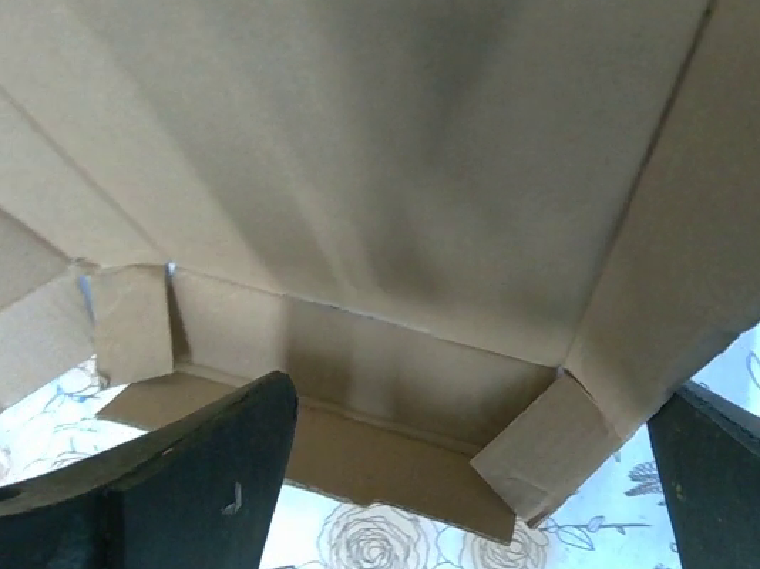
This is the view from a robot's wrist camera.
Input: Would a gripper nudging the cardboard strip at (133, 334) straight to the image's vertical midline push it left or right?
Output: right
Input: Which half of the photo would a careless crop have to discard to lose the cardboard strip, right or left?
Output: left
